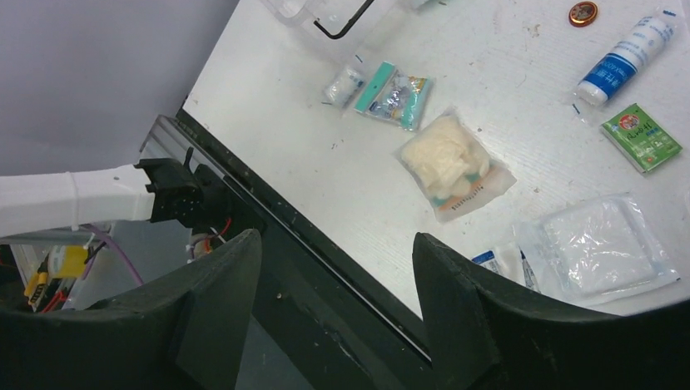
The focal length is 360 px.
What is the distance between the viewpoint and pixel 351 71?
49.7cm

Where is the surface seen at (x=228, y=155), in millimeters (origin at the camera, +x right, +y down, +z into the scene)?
(-205, -70, 635)

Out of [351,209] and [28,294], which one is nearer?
[351,209]

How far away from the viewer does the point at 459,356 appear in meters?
0.091

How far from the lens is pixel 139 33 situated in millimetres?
634

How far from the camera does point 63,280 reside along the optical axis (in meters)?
0.821

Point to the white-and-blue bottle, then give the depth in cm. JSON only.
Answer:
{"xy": [625, 60], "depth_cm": 33.8}

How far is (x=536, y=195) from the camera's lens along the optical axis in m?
0.386

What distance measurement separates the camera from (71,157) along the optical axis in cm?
66.7

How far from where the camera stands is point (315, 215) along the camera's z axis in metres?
0.521

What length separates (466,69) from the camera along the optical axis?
0.445 metres

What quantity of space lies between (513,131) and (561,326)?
1.319ft

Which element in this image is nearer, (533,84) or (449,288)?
(449,288)

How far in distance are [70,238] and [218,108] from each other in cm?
42.1

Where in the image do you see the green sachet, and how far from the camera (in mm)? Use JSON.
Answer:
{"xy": [642, 136], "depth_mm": 331}

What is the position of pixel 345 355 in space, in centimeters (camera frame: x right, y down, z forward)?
(0.1, 20.5, 46.2)

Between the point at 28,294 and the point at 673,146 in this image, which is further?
the point at 28,294

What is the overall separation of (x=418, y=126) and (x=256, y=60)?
338 millimetres

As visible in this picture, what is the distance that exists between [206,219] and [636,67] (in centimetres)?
55.9
